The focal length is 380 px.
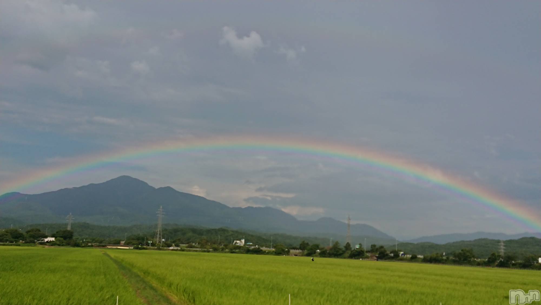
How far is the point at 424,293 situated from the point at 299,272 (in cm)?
1768

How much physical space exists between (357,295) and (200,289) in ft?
29.3

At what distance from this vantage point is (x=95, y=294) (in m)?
19.2

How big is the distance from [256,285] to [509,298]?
15.8m

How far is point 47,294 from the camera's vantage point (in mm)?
18328

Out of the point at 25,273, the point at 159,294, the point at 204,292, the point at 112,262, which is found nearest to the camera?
the point at 204,292

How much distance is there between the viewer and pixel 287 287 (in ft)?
81.4

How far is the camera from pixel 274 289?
23656 mm

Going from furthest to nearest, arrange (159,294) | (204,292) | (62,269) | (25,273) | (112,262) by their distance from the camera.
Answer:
(112,262), (62,269), (25,273), (159,294), (204,292)

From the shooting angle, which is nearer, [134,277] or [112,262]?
[134,277]

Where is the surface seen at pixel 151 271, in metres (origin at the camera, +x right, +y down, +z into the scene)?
(-10.05, 10.03, 32.53)

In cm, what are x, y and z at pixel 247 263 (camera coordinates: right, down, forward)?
(-340, 1663, 5775)

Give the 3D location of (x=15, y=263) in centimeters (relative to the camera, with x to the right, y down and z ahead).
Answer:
(-2443, 1061, 3684)

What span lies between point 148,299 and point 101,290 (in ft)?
8.49

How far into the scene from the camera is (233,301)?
17500mm

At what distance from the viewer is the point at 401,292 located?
25.4 metres

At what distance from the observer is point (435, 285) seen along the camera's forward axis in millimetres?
31078

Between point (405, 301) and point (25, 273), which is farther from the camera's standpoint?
point (25, 273)

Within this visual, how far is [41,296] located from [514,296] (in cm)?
2682

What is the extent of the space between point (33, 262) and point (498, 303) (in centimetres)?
4187

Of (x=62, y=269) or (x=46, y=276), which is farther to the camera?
(x=62, y=269)

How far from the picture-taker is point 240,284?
83.4 feet

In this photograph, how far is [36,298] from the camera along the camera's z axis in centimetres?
1683
